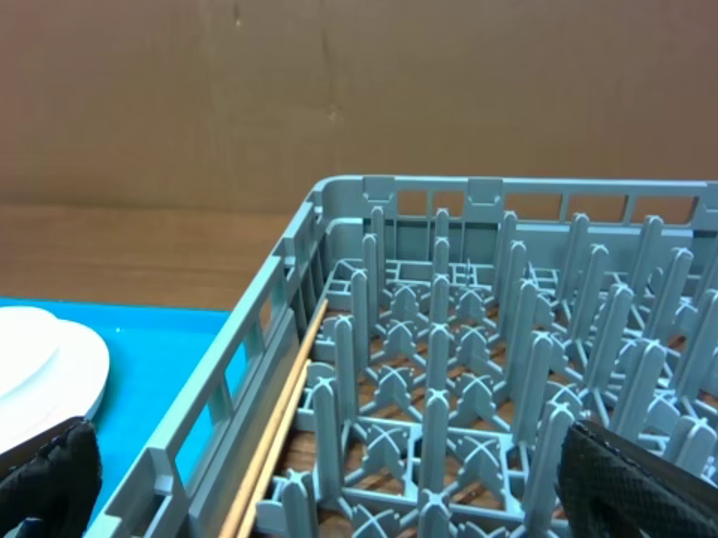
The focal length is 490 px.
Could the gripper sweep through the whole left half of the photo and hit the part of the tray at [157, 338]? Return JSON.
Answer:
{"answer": "yes"}
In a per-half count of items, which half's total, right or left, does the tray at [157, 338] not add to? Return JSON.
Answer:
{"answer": "right"}
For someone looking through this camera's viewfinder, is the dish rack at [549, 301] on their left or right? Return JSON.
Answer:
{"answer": "right"}
